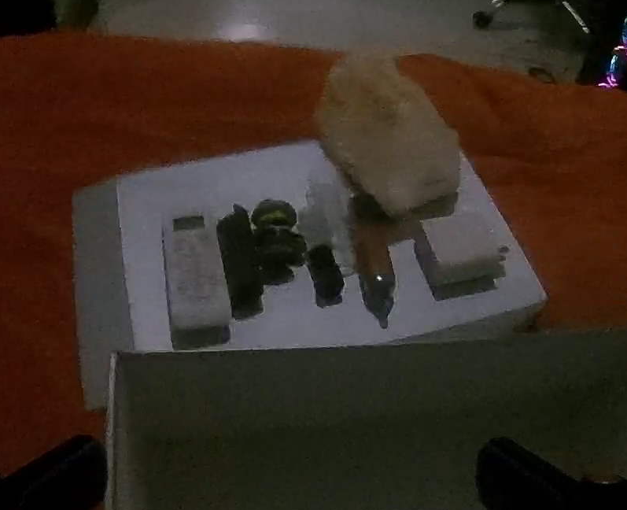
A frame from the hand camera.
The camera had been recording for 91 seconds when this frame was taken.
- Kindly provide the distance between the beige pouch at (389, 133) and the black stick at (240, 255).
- 168 mm
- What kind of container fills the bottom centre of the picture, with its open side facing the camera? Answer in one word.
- Box
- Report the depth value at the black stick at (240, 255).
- 483 mm
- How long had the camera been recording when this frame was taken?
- It had been recording for 91 seconds.
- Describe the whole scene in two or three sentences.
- A dim, grainy view shows several small objects, some dark and some pale, laid out on a flat white surface over an orange cloth. A large pale lump sits at the back of the group, and an open, pale box is in front. Dark gripper fingers show in the bottom corners, and a shiny floor is visible at the top.
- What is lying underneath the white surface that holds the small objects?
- An orange cloth is underneath the white surface.
